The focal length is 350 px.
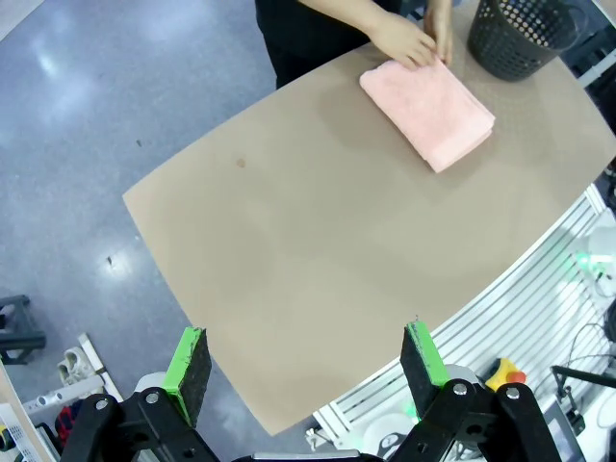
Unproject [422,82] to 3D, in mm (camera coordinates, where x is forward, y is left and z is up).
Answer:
(660, -242, 325)

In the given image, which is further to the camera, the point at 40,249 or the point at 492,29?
the point at 40,249

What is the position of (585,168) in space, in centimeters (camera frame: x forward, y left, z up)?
(69.2, -72.5, 17.6)

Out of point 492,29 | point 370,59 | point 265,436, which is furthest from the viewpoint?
point 265,436

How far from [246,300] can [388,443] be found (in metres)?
0.418

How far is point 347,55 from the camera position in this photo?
2.410 ft

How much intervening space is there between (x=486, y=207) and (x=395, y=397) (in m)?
0.486

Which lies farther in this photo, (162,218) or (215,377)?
(215,377)

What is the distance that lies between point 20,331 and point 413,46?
2.235 metres

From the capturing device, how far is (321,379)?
637mm

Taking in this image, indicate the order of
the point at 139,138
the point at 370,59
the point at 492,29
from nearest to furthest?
the point at 492,29, the point at 370,59, the point at 139,138

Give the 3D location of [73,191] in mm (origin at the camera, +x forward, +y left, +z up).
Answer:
(1618, 1287, 251)

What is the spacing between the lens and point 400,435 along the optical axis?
2.088 feet

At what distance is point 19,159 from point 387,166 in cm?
224.4

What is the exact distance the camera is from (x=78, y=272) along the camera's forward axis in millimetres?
1563

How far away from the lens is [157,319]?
5.055ft

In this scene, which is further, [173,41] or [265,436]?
[173,41]

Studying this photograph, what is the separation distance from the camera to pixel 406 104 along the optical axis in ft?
2.180

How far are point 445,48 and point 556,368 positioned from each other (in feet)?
2.720

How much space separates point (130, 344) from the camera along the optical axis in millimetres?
1523

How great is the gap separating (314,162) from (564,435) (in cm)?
100.1

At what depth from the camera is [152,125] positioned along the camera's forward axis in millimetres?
1655

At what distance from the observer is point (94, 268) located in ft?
5.141
